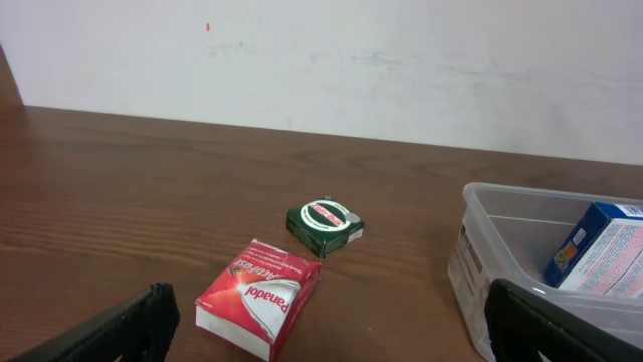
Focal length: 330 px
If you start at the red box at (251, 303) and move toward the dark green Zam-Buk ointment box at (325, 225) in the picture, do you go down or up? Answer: Up.
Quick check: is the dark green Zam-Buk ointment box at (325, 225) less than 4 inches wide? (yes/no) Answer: Yes.
